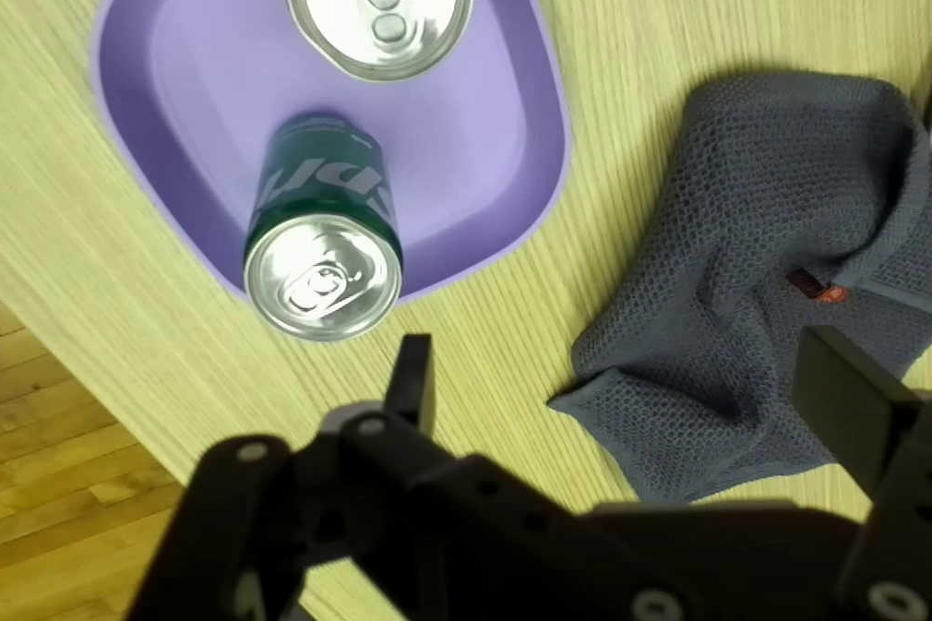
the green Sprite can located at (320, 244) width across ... 5.1 cm.
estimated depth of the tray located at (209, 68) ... 30.0 cm.
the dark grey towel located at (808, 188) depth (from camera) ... 36.1 cm.
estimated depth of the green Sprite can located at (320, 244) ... 23.4 cm.
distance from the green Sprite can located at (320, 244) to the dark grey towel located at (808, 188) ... 26.5 cm.
